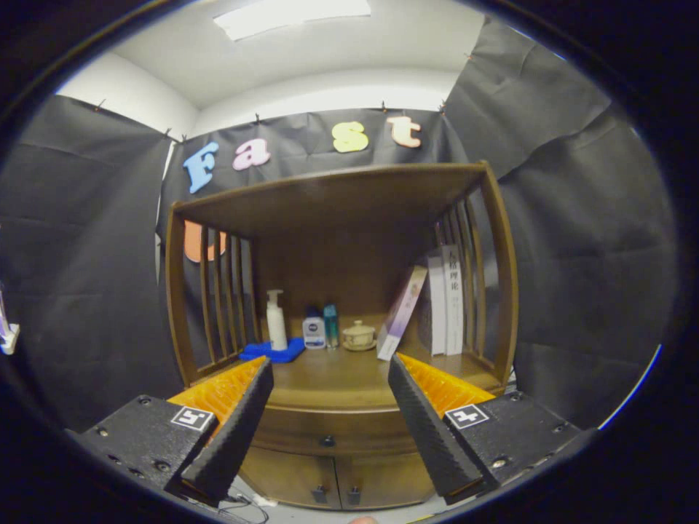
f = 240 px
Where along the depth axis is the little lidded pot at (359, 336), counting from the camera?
about 21.7 in
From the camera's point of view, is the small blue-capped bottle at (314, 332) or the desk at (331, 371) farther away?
the small blue-capped bottle
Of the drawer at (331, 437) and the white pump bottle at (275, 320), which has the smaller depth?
the drawer
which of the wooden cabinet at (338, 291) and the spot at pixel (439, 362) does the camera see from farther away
the wooden cabinet at (338, 291)
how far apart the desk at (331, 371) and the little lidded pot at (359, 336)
about 5.4 in
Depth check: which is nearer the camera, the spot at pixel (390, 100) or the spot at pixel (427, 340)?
the spot at pixel (427, 340)
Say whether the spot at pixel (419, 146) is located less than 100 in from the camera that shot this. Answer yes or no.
yes
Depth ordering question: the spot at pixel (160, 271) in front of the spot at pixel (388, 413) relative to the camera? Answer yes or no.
no
